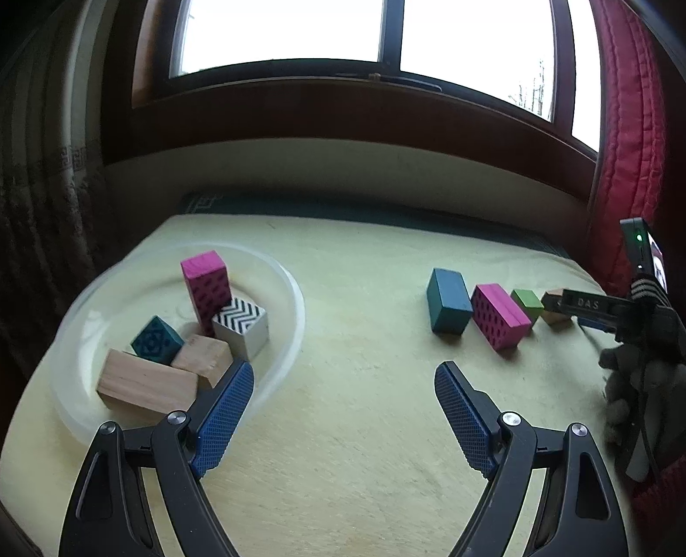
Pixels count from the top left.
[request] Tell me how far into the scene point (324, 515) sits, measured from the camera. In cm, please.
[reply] Roughly 9.7 centimeters.
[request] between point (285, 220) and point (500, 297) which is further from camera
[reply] It's point (285, 220).
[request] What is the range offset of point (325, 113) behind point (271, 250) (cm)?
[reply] Point (325, 113) sits 7.9 centimeters further back.
